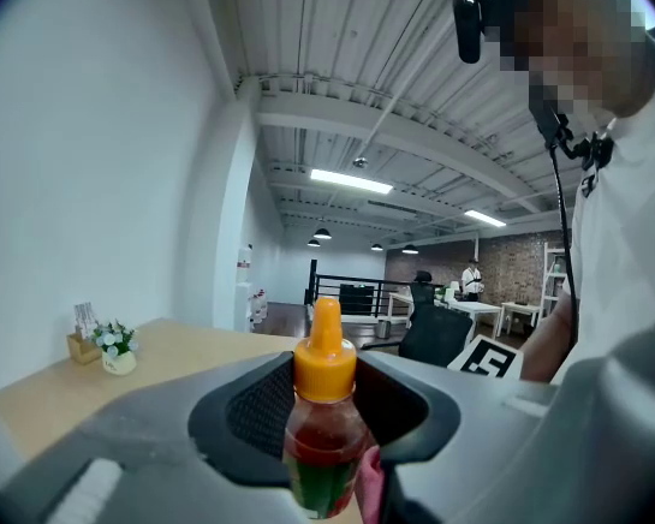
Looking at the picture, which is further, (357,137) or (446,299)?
(446,299)

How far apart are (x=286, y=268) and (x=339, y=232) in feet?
5.397

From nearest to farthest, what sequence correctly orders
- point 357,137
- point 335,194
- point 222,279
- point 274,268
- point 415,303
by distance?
point 222,279 < point 357,137 < point 415,303 < point 335,194 < point 274,268

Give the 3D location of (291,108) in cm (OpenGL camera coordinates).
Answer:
(-34.1, 154.7, -147.7)

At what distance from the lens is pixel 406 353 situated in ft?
3.835

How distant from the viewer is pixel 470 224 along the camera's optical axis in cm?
412.5

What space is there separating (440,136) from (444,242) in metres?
3.618

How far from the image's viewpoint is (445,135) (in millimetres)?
1764

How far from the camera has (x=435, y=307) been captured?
120.4 cm

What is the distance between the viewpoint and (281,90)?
144.4 cm

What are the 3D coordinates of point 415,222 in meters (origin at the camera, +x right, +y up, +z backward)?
(2.321, 1.021, -4.522)

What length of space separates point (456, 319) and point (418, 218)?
3.954 metres

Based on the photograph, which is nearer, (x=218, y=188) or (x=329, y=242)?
(x=218, y=188)

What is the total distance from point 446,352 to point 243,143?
217.7 cm

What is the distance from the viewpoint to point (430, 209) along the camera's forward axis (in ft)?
12.353

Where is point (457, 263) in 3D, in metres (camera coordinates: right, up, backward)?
(3.449, -0.057, -4.314)

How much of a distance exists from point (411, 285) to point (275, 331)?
7.375 feet

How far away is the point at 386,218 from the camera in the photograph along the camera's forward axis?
453.4cm

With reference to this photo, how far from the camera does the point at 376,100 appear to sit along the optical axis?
4.953ft

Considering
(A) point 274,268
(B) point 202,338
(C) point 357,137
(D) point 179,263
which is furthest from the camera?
(A) point 274,268

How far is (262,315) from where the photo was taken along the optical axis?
3.141 metres

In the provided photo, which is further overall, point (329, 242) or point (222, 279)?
point (329, 242)

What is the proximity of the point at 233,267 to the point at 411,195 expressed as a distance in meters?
3.746
